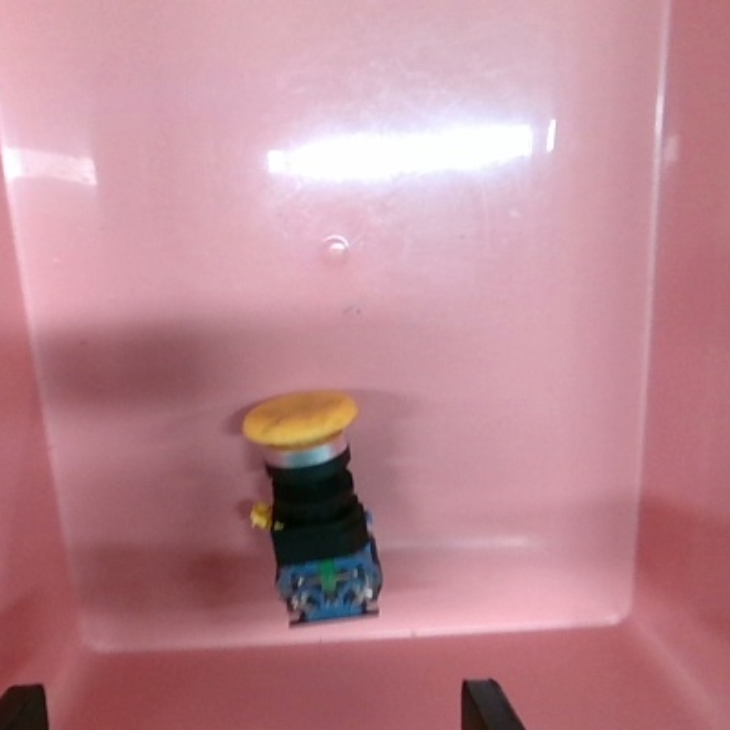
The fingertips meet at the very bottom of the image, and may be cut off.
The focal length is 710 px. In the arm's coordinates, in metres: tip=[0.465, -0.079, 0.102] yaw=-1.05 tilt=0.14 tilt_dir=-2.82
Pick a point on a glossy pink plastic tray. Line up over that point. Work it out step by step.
Glossy pink plastic tray: at (565, 231)
Spot straight below the gripper: (273, 555)
Error right in the picture ≈ 0.101 m
Error up in the picture ≈ 0.106 m
Picture right, in the arm's axes = (cos(yaw), sin(yaw)) = (cos(-1.05), sin(-1.05)) = (0.498, -0.867)
Picture up, in the arm's axes = (-sin(yaw), cos(yaw)) = (0.867, 0.498)
Move = error right × picture right + error up × picture up = 0.101 × (0.498, -0.867) + 0.106 × (0.867, 0.498) = (0.142, -0.035) m
New position = tip + move = (0.465, -0.079) + (0.142, -0.035) = (0.607, -0.114) m
Length of the move = √(0.142² + (-0.035)²) = 0.146 m
Lined up before the move (within 0.02 m)? 0.146 ≥ 0.02, so no
